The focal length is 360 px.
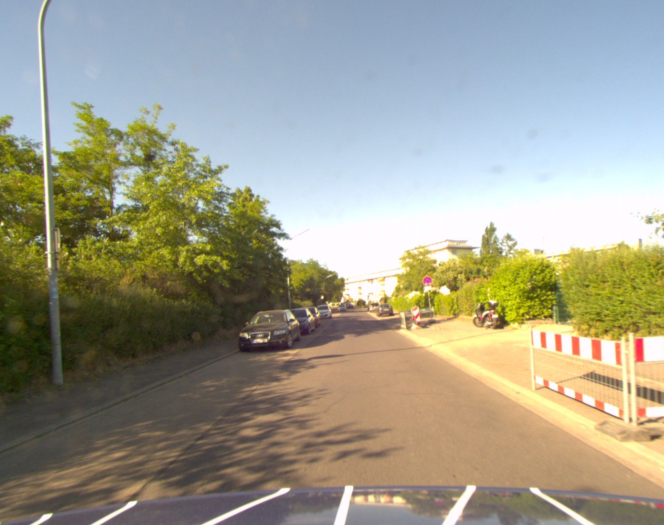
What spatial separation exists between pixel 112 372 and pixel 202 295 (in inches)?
265

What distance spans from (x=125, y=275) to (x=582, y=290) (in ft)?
49.8

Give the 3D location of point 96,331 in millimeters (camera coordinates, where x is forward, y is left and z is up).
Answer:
(8973, 5731, -1709)

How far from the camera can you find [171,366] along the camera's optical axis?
426 inches

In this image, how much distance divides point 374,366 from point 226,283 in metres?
9.35

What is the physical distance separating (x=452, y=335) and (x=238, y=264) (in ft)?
33.0

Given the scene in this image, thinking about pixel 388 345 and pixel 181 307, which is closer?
pixel 388 345

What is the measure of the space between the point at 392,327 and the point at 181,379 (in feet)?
50.8

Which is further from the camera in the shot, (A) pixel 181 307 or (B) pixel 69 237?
(B) pixel 69 237

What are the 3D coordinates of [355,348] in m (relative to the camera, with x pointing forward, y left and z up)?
(12.51, -0.83, -3.05)

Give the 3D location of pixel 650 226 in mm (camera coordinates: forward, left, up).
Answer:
(7927, -7178, 801)

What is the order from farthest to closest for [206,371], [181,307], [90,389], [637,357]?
[181,307] → [206,371] → [90,389] → [637,357]

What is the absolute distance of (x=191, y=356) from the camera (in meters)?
12.3

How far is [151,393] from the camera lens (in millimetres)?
7551

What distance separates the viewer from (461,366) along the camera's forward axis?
27.7 ft

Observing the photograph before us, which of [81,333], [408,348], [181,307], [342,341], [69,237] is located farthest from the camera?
[69,237]

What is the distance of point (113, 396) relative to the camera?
728cm

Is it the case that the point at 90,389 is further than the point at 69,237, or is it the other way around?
the point at 69,237

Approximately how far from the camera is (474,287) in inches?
714

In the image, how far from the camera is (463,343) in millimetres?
11630

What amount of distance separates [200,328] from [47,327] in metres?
7.34

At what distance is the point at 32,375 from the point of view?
7217mm

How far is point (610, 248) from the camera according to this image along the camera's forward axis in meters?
10.5
